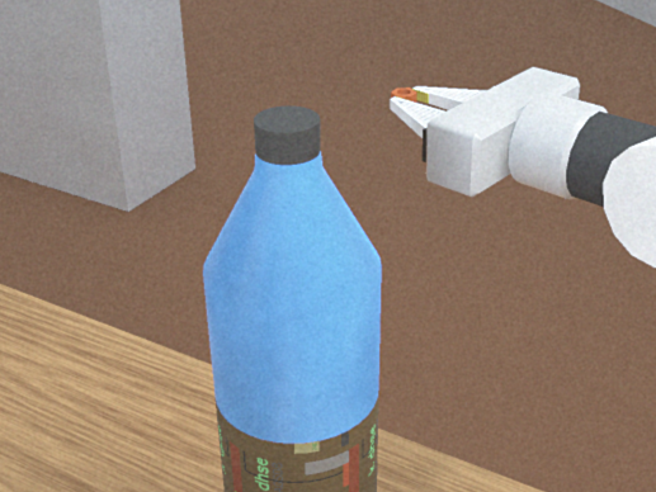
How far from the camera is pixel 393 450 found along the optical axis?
695 millimetres

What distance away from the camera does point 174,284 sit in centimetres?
207.9

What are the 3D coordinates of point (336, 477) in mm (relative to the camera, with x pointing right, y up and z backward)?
(5, -121, -499)

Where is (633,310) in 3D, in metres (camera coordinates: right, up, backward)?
(0.631, -0.132, -1.977)

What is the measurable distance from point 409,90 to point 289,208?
0.903ft

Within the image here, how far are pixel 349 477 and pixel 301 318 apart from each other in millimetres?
112

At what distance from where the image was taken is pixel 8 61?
2.325 meters

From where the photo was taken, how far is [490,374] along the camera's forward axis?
1.803 meters

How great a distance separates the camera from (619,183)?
0.550 meters

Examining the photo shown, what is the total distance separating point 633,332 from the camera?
191.0cm

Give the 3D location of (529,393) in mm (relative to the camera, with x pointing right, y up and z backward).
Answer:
(370, -271, -1755)

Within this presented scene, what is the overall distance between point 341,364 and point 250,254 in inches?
2.80

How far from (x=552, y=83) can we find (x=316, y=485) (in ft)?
1.033

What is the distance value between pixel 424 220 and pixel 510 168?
5.591ft

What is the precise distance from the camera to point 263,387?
46.4 cm

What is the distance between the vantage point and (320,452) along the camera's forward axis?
1.592 ft

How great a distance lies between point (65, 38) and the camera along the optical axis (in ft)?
7.180
